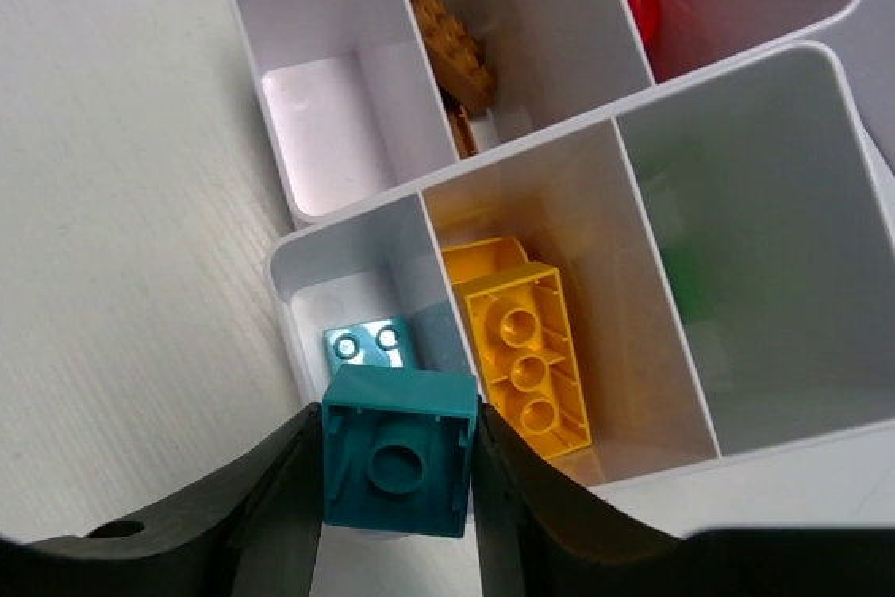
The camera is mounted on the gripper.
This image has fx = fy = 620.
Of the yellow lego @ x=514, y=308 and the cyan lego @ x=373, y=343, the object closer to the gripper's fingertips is the yellow lego.
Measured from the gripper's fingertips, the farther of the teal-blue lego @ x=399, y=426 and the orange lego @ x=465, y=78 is the orange lego.
